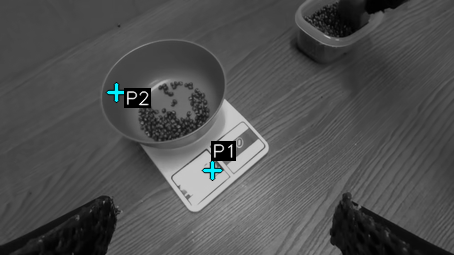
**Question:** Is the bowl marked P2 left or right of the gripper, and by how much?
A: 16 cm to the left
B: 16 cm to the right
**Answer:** A: 16 cm to the left

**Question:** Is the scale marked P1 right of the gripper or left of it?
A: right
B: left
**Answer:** B: left

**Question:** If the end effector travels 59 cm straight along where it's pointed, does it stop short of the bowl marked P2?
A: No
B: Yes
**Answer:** A: No

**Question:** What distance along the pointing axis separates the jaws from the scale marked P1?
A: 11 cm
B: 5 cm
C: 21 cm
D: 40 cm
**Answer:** C: 21 cm

